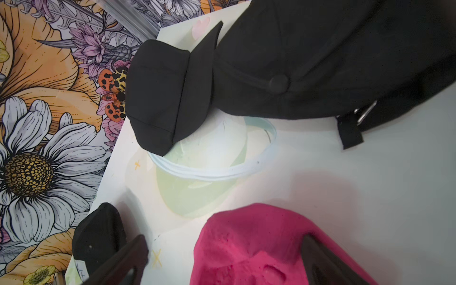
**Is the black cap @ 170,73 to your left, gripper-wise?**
yes

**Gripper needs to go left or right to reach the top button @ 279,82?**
right

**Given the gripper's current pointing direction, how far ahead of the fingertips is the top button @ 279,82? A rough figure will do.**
8 centimeters

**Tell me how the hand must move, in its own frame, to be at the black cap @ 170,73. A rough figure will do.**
9 centimeters to the left, 7 centimeters up and 21 centimeters forward

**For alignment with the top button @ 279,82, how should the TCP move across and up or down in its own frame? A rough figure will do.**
5 centimeters to the right and 7 centimeters up

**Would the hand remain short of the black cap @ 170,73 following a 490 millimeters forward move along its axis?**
no

